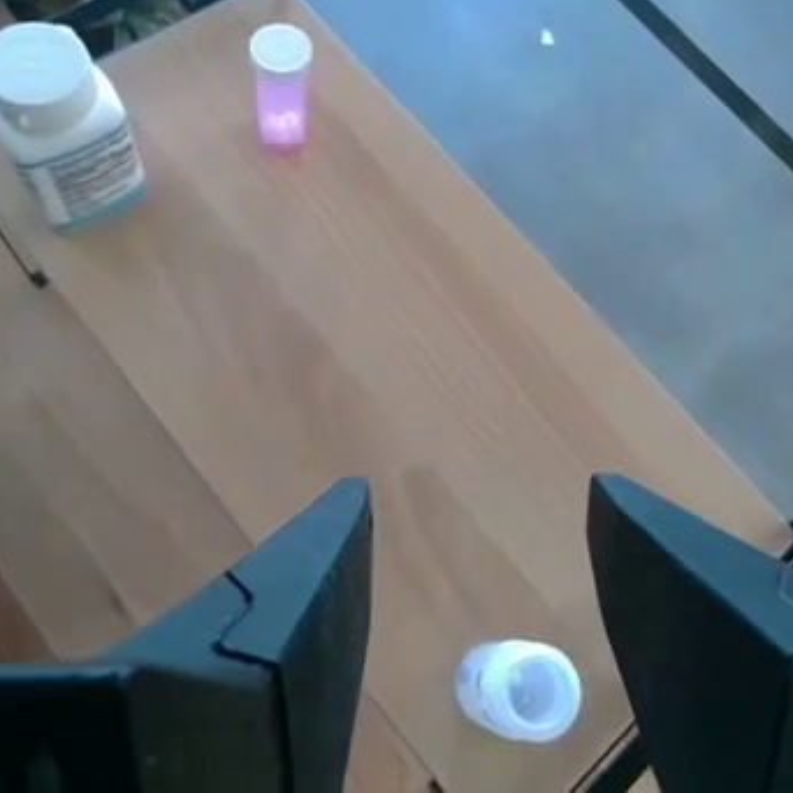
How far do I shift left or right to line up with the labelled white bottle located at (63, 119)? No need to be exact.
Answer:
6 inches to the left.
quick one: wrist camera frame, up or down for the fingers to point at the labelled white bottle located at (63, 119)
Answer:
Up.
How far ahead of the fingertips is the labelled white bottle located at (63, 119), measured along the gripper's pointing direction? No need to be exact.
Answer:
8 inches.
